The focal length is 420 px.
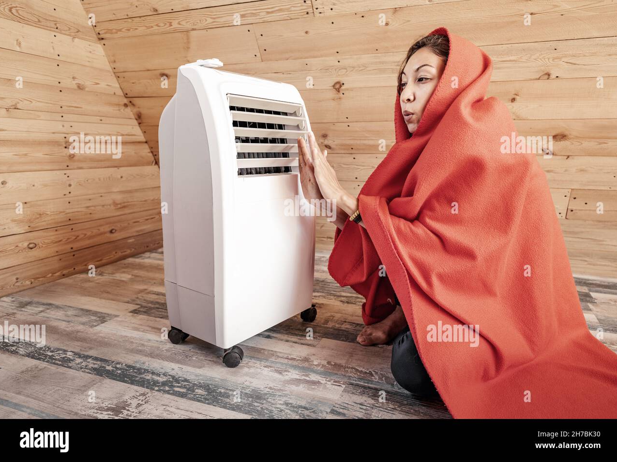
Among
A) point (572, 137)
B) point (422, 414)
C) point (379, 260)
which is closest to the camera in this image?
point (422, 414)

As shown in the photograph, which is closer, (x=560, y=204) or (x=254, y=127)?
(x=254, y=127)

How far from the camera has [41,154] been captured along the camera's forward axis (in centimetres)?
204

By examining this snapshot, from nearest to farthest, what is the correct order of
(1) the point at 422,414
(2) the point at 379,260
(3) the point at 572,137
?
(1) the point at 422,414 < (2) the point at 379,260 < (3) the point at 572,137

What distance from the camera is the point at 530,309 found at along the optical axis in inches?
43.0

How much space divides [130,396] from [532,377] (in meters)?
1.06

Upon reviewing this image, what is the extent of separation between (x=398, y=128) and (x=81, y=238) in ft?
5.96

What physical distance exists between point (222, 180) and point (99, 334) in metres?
0.82

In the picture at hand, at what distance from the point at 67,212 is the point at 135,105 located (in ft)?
2.57

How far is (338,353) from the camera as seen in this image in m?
1.42

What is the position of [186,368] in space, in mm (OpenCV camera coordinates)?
(-380, 428, 1318)

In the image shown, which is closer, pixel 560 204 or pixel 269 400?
pixel 269 400

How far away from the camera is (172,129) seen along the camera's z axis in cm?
131

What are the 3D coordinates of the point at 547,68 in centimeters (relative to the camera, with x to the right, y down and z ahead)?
(95, -65, 168)

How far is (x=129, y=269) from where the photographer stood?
7.69ft

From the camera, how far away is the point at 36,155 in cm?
201

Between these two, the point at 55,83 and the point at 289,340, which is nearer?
the point at 289,340

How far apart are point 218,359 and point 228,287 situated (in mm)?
284

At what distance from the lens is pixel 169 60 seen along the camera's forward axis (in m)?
2.20

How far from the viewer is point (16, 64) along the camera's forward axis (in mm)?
1895

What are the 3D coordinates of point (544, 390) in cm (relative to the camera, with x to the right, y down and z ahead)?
(57, 39, 103)

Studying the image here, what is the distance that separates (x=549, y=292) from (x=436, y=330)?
0.32 meters

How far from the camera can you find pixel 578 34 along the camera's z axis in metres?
1.56
